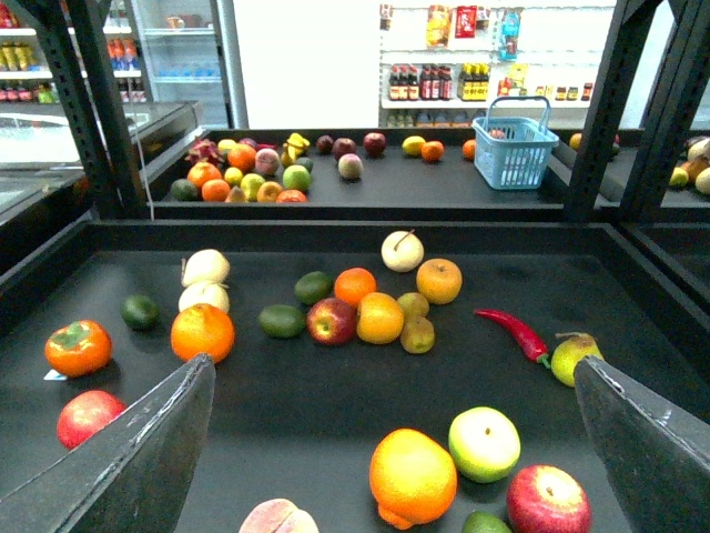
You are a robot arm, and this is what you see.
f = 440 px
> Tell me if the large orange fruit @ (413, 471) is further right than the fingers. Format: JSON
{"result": true}
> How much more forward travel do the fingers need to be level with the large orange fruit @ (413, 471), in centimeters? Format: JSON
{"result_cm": 21.7}
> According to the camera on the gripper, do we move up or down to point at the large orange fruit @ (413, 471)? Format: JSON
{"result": "down"}
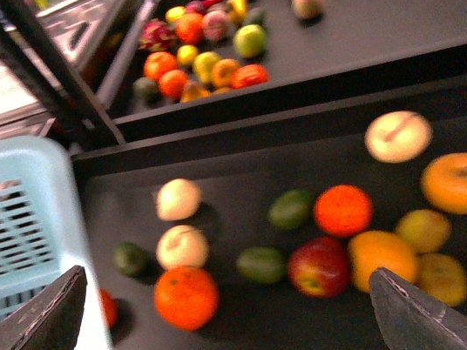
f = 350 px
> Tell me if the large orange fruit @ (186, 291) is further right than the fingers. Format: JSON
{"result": false}
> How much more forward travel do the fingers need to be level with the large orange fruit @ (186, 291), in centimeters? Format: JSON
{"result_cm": 29.5}
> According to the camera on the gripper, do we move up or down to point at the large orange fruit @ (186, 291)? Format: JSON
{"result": "down"}
